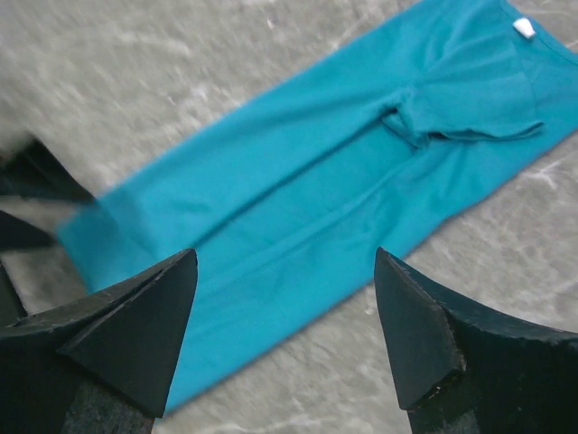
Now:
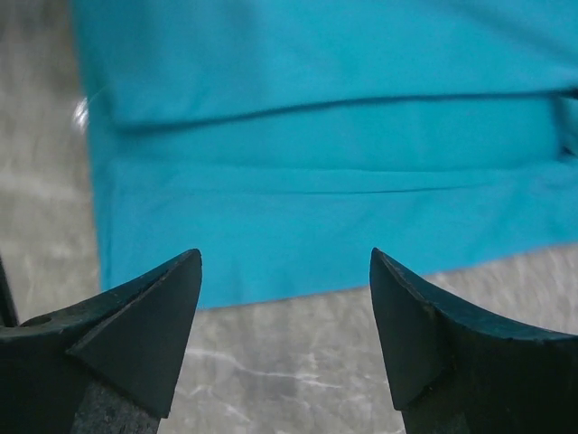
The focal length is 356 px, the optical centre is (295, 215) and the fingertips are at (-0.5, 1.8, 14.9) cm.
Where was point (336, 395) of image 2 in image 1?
[332, 426]
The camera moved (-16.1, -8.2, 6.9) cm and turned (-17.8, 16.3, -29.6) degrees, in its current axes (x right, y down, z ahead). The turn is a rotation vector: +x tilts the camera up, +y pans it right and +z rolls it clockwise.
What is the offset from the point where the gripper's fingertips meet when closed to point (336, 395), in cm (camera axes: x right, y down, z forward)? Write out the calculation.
In image 1: (332, 426)
Lens distortion: small
With the camera's turn undone = (332, 426) rotated by (17.8, -16.3, 29.6) degrees = (160, 273)
Disparity in x = 160 − 336 = -176 px
Pixels from centre = 160 − 295 = -135 px
Depth = (focal length × move right − pixels from centre × move ahead) ÷ disparity = (356 × (-16.1) − (-135) × 6.9) ÷ (-176) = (-5731.6 − (-931.5)) ÷ (-176) = -4800.1 ÷ (-176) = 27.3 cm
Right of the camera = (x − centre x) × depth ÷ focal length = (336 − 295) × 27.3 ÷ 356 = 3.1 cm
Down from the camera = (y − centre y) × depth ÷ focal length = (395 − 215) × 27.3 ÷ 356 = 13.8 cm
From the fingertips = (right, down, depth) − fingertips = (3.1, 13.8, 27.3) − (-0.5, 1.8, 14.9) = (3.6, 12.0, 12.4) cm
Would closing now pinch that exact spot? no
